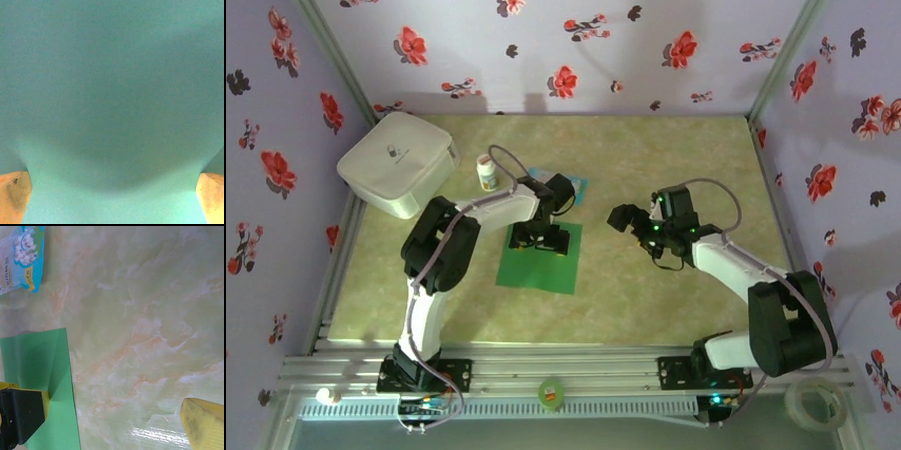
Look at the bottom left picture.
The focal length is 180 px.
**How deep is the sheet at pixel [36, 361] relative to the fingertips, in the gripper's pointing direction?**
Approx. 161 mm.

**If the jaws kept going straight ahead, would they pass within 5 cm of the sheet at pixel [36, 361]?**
Nope.

